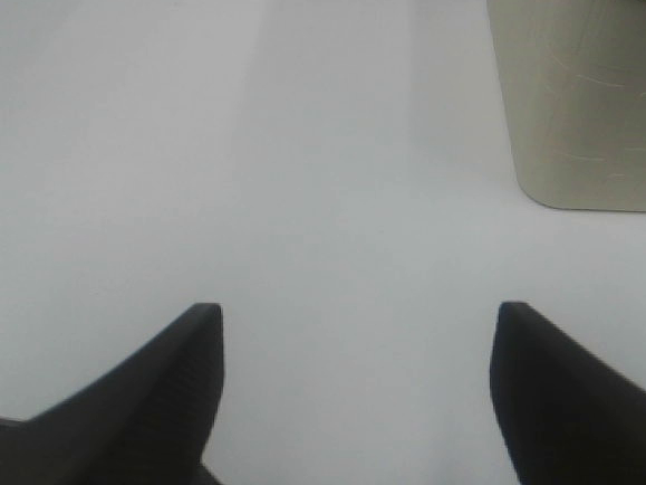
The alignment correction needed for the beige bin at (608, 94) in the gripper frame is 0.157 meters to the right and 0.009 meters up.
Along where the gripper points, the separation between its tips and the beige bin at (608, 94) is 0.235 meters.
